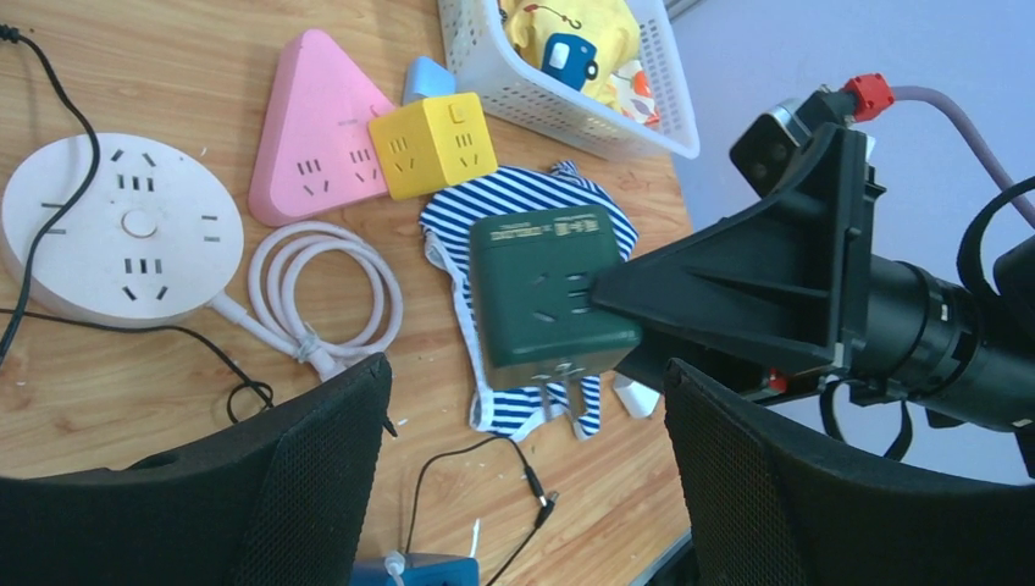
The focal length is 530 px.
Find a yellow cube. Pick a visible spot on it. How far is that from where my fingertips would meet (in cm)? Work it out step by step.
Where the fingertips would meet: pixel (524, 364), depth ≈ 14.9 cm
Yellow cube: pixel (432, 143), depth ≈ 34.7 cm
Ahead = object depth − fingertip depth = 34.7 − 14.9 = 19.8 cm
Right of the fingertips ≈ -6.1 cm
Down from the fingertips ≈ -12.1 cm
Distance = √(ahead² + right² + down²) = √(19.8² + (-6.1)² + (-12.1)²) = 24.0 cm
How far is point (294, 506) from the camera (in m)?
0.089
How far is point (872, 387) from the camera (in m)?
0.225
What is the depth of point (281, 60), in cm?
35.6
